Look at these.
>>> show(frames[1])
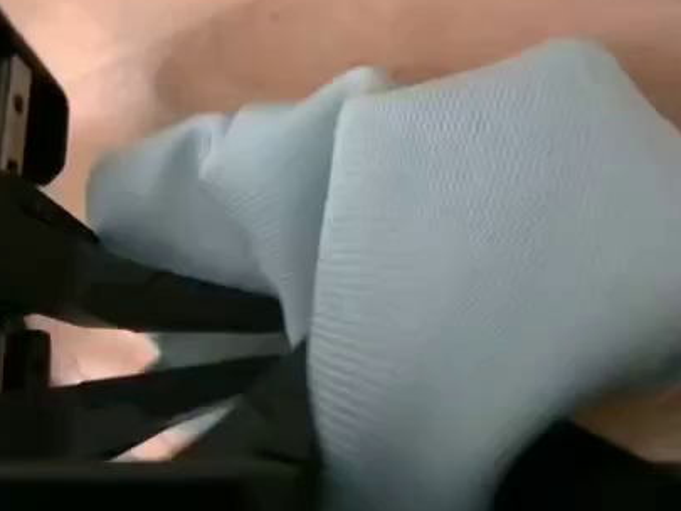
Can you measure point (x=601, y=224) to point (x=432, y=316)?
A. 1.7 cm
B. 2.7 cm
B.
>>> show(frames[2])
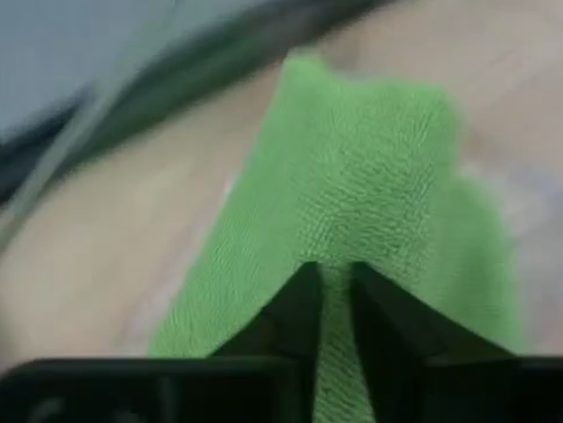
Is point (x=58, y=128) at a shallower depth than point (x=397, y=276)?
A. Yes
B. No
B.
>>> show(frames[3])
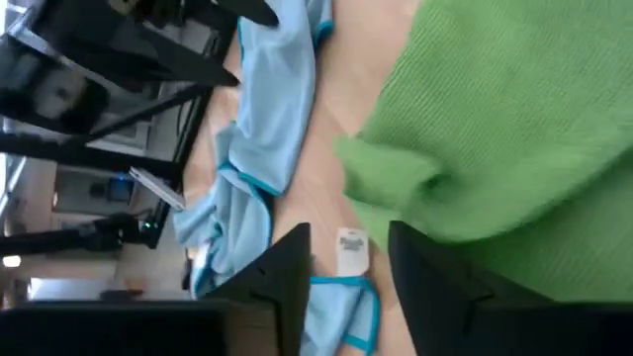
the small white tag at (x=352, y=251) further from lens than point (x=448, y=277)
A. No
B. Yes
B.
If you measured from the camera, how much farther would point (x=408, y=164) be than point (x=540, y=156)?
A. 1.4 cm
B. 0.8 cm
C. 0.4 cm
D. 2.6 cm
D.
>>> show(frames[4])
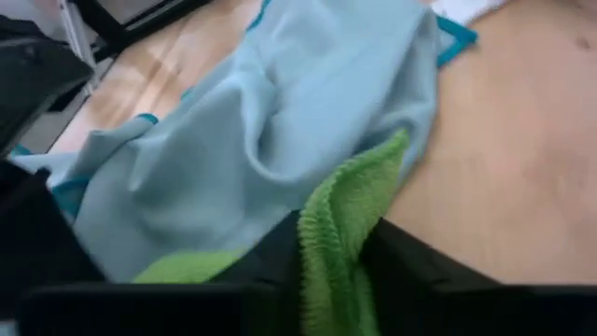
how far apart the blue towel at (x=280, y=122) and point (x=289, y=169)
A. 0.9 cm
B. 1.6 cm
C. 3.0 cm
C.
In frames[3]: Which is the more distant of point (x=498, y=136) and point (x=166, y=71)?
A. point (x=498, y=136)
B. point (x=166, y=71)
B.
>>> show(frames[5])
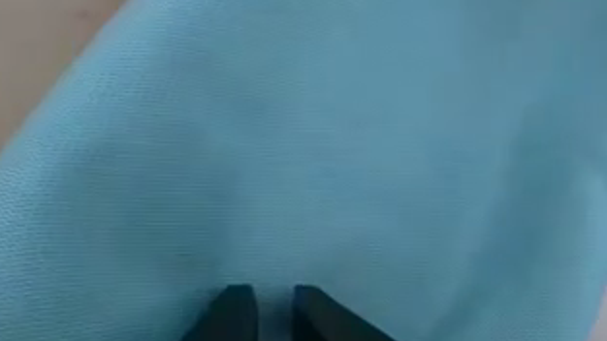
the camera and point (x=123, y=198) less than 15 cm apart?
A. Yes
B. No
A.
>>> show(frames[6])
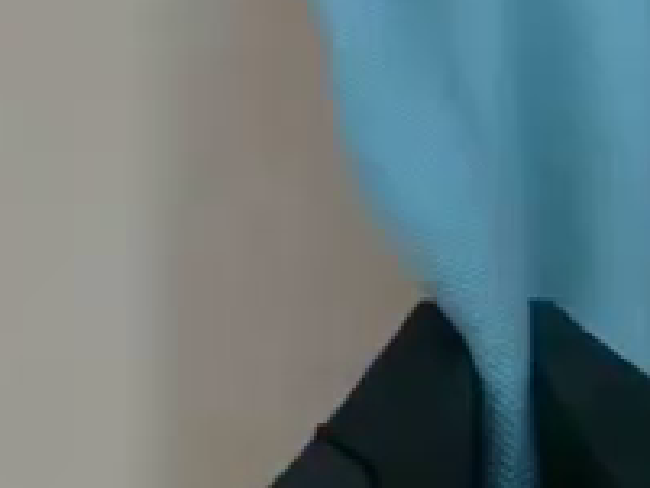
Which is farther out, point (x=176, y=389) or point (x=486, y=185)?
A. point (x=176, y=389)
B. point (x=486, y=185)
A.
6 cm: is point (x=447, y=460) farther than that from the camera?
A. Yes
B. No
A.
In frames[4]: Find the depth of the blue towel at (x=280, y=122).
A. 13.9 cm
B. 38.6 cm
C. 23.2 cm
A.
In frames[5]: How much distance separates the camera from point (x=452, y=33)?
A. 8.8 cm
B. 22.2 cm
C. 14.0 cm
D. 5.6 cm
C.
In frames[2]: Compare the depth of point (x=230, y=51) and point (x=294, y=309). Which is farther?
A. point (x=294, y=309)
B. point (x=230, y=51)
B.
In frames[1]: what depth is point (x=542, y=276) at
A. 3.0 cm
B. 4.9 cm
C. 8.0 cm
C.
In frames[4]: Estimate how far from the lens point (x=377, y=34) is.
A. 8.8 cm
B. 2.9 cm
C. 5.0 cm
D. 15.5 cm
D.
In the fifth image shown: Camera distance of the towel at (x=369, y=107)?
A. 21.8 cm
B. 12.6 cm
B.
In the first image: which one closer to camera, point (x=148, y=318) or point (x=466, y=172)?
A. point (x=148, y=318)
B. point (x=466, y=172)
B.
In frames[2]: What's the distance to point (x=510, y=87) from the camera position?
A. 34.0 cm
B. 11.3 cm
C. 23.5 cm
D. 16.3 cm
D.
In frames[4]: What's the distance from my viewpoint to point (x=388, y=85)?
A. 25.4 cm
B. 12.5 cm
B.
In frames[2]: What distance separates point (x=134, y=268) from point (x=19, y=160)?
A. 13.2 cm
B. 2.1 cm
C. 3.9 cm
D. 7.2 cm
D.
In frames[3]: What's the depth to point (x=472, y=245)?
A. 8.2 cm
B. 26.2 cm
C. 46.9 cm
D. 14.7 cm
D.
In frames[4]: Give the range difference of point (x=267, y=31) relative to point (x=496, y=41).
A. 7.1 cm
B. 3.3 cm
A.
